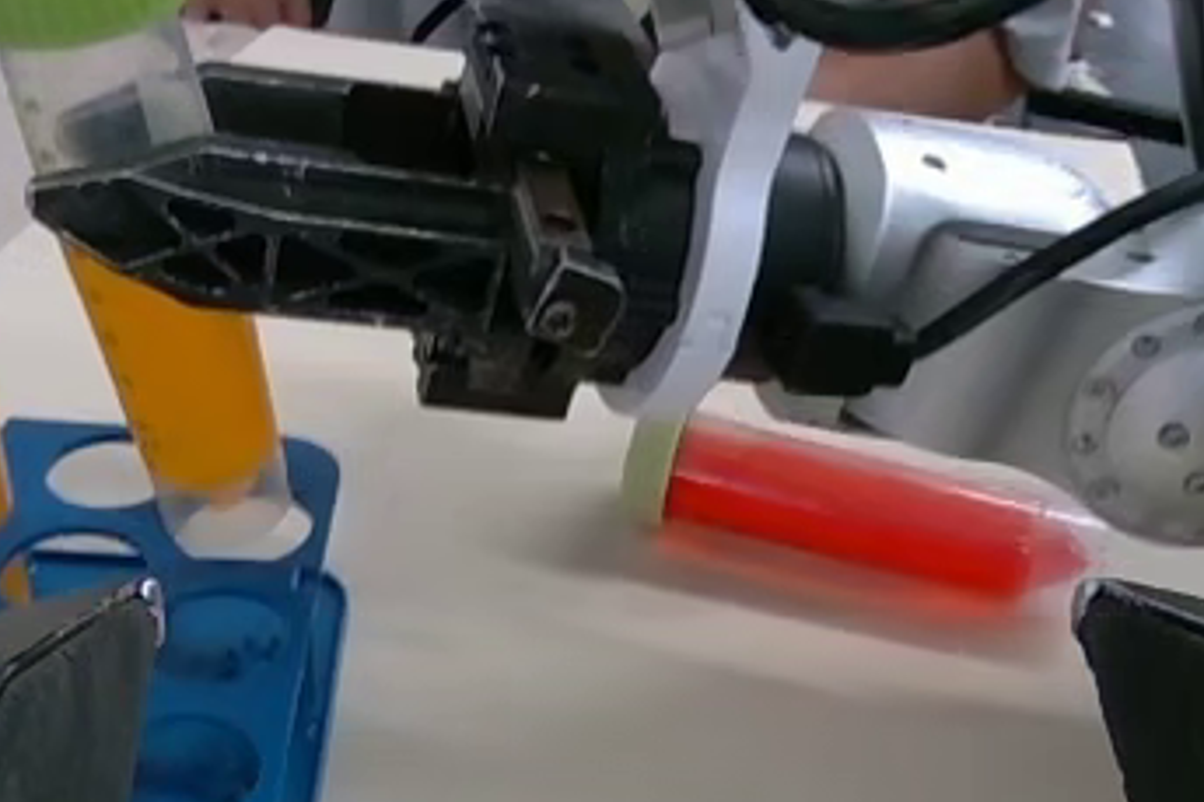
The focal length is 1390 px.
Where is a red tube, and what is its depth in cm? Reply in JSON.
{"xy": [880, 516], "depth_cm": 33.8}
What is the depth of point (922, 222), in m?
0.25
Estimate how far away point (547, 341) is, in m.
0.23
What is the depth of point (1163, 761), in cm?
9.1
